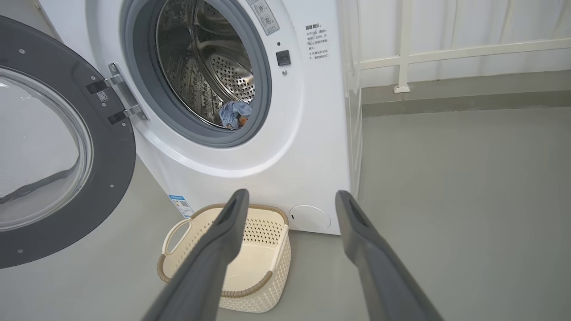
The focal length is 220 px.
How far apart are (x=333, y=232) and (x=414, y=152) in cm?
45.9

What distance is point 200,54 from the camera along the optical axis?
2.296 ft

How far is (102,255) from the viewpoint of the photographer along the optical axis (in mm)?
688

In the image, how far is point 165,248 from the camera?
48.6 cm

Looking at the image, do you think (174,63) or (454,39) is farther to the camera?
(454,39)

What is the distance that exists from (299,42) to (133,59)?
13.83 inches

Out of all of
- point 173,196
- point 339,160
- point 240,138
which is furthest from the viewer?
point 173,196

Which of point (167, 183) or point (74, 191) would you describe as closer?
point (74, 191)

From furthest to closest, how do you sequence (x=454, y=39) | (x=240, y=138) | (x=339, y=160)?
(x=454, y=39) → (x=240, y=138) → (x=339, y=160)

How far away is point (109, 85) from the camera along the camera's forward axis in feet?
1.473

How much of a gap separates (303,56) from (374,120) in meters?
0.806

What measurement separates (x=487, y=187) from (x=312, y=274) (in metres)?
0.526

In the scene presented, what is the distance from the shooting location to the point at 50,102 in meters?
0.368

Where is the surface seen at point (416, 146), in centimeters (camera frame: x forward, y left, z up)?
(79.5, -48.6, 4.8)

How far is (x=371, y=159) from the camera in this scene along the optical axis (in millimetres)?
782

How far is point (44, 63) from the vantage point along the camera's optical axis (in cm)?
35.9

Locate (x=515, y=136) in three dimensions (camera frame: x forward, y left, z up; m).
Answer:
(0.715, -0.793, 0.080)

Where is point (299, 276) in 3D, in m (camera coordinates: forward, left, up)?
(0.489, -0.033, -0.264)

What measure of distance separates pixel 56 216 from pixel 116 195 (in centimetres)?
10.7

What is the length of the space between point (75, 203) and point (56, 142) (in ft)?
0.422

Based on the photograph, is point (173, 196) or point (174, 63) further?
point (173, 196)

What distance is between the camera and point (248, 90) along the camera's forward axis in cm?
74.0

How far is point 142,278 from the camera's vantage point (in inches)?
22.82
